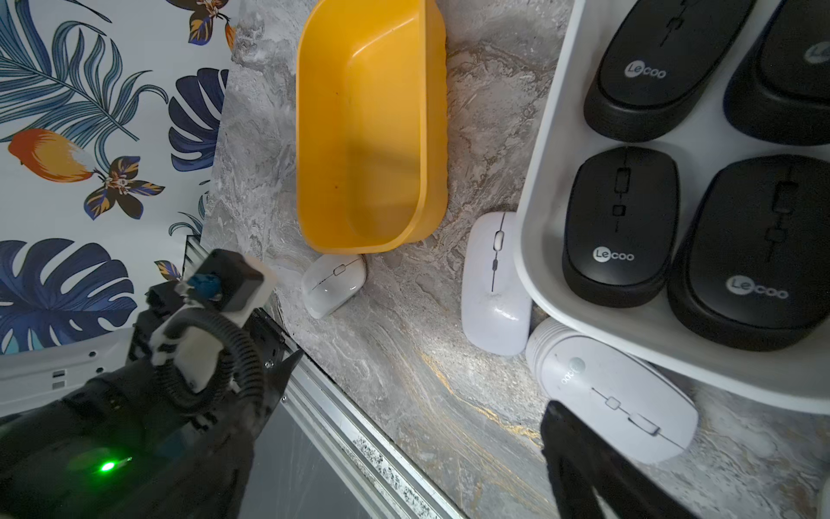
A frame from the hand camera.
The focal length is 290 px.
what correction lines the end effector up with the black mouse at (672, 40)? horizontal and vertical 6.1 in right, 4.6 in up.
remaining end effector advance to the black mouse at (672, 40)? 5.4 in.
